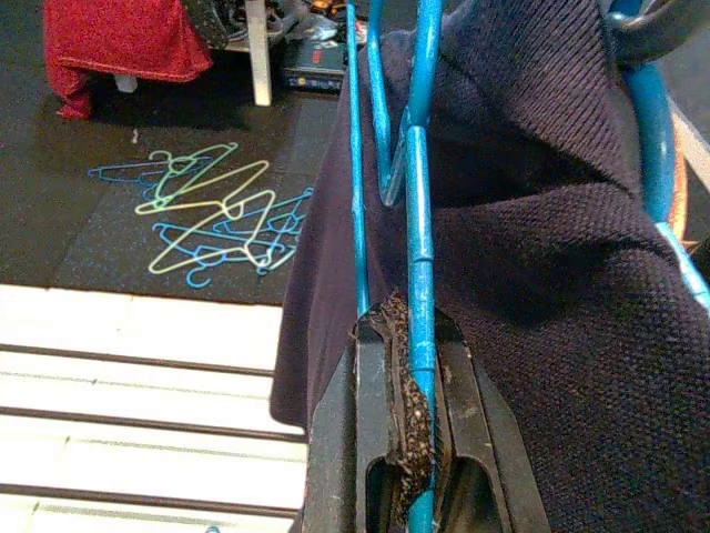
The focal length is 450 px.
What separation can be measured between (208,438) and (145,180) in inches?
26.95

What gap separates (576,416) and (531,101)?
2.45 inches

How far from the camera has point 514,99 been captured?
3.53 inches

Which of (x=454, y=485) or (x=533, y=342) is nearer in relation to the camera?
(x=454, y=485)

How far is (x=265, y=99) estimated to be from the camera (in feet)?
4.572

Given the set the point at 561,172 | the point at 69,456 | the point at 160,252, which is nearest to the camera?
the point at 561,172

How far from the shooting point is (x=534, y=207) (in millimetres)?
91

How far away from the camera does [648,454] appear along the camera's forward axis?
7.7 cm

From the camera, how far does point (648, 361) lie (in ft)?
0.248

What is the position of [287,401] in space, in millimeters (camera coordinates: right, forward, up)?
(-79, 532, -165)

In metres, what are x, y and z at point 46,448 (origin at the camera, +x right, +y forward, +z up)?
(-0.537, 0.785, -0.325)

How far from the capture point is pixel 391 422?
7.1 cm

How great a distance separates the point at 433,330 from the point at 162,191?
46.71 inches

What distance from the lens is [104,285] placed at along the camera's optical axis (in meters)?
0.966

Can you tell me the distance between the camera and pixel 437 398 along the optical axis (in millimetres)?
75

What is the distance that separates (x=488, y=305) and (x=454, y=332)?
0.027m

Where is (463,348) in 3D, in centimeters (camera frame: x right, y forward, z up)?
(2.0, 8.3, -1.6)

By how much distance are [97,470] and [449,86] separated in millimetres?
903

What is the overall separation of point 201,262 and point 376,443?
39.70 inches

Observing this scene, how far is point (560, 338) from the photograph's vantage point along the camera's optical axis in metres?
0.090

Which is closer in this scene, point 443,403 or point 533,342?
point 443,403

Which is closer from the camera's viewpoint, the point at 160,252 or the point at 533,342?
the point at 533,342

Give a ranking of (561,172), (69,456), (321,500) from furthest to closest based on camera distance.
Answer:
(69,456) > (561,172) > (321,500)
